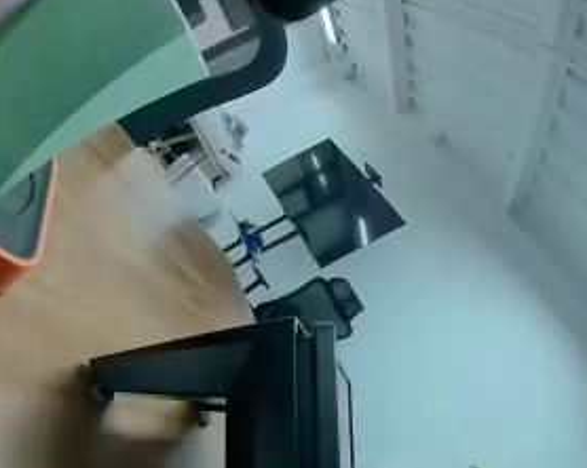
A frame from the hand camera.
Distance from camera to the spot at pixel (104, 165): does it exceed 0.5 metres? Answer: No
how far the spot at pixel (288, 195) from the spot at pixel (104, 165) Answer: 2.28 metres
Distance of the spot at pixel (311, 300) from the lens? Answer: 2.03 metres
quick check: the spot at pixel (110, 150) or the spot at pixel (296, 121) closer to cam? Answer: The spot at pixel (110, 150)
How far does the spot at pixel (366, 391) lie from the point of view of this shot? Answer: 1.81 metres
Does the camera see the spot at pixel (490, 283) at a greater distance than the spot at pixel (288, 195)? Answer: No
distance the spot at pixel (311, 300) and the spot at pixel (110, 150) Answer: 1.83 metres
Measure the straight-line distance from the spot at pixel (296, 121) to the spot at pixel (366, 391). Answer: 3.04 metres
